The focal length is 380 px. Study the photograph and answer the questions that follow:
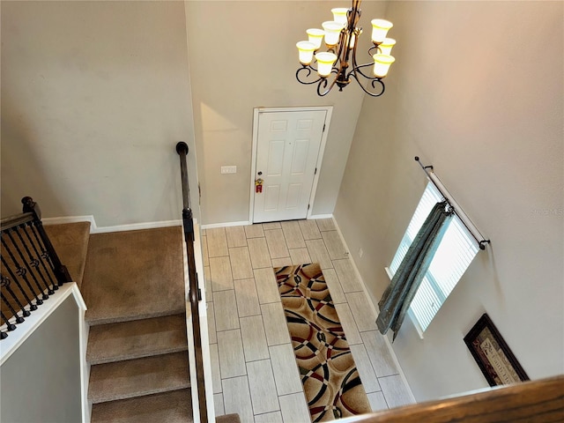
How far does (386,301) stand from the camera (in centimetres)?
412

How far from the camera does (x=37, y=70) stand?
106 inches

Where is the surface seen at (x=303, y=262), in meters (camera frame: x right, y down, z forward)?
(0.32, 0.74, 5.56)

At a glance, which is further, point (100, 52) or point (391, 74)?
point (391, 74)

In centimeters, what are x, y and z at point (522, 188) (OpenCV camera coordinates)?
(163, -16, 257)

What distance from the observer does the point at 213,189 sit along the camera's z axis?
18.0 ft

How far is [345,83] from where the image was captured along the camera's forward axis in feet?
9.11

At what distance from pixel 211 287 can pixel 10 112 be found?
3.06 m

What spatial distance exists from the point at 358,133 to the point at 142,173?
118 inches

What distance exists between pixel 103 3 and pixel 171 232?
2.07m

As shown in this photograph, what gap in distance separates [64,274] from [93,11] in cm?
185

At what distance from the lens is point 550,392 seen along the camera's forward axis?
1.11 ft

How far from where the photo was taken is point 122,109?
3000 mm

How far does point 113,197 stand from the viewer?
3527mm

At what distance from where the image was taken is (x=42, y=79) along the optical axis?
273 cm

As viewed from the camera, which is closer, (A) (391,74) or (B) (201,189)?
(A) (391,74)

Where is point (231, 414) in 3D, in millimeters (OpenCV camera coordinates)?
(-514, 2059, 3836)

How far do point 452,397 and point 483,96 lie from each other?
3.09m

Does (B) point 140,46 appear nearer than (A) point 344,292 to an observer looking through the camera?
Yes

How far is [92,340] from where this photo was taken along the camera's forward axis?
3145 millimetres

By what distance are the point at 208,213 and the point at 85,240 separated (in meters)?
2.43

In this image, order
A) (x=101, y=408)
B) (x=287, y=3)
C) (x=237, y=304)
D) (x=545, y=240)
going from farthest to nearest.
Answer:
(x=237, y=304) → (x=287, y=3) → (x=101, y=408) → (x=545, y=240)

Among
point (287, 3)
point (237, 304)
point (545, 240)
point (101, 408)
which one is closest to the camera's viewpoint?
point (545, 240)
